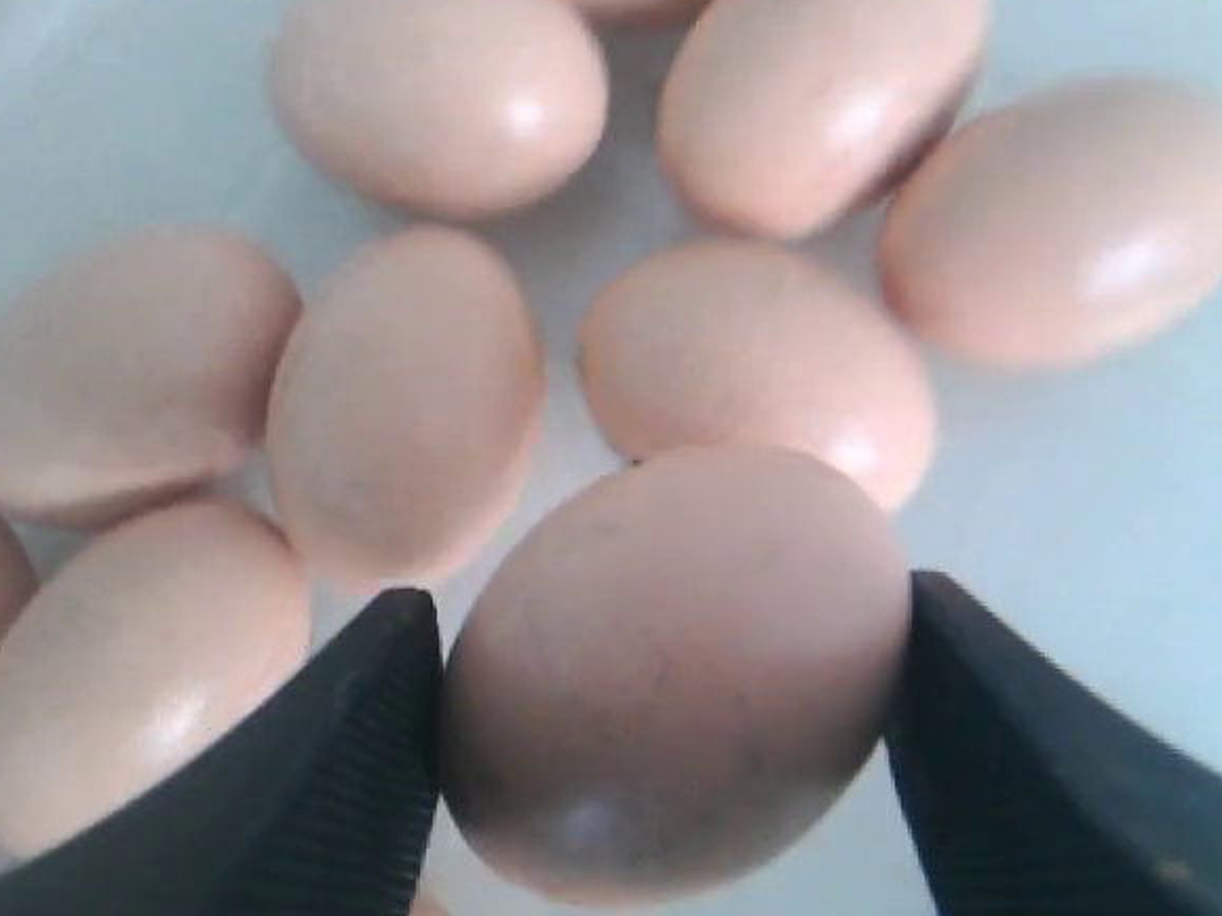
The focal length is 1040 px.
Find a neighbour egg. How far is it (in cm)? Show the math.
Position in the image: (435, 81)
Opposite edges: (277, 44), (605, 117)
Apparent size = √((605 − 277)² + (117 − 44)²) = 336 px
Actual size ≈ 5.2 cm
Depth = focal length × actual size / apparent size = 1040 × 5.2 / 336 = 16.1 cm
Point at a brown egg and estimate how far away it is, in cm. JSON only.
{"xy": [672, 674], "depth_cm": 8.9}
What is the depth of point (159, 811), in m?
0.070
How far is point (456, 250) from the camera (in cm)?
15.6
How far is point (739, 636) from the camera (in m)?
0.091
